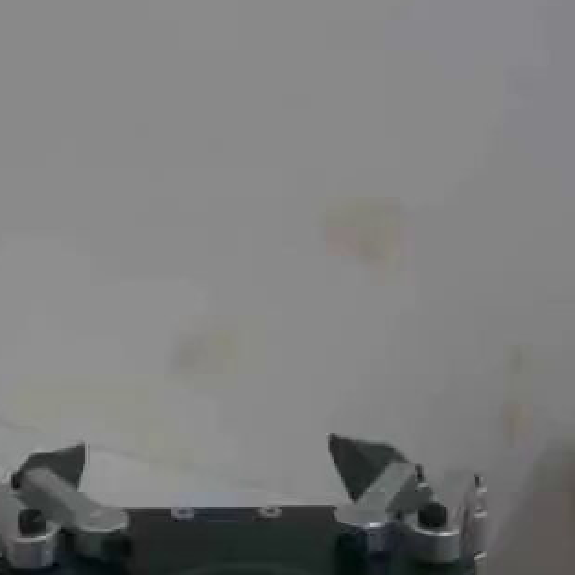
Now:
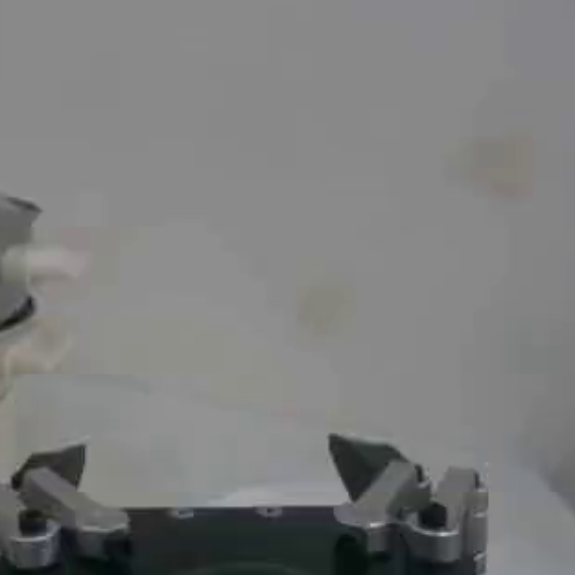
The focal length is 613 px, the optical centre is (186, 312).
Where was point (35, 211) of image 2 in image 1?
out of view
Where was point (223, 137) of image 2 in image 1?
[110, 180]
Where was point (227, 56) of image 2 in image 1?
[117, 102]
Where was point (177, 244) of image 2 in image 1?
[58, 282]
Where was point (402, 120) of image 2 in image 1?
[280, 180]
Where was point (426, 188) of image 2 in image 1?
[300, 246]
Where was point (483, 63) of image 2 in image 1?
[355, 134]
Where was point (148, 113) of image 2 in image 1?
[36, 150]
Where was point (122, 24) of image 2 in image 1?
[15, 61]
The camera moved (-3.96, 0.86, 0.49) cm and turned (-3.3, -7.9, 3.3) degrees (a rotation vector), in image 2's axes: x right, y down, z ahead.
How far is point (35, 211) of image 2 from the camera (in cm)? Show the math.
In image 1: out of view, so can't triangulate
Depth by eye ≈ 39.9 cm
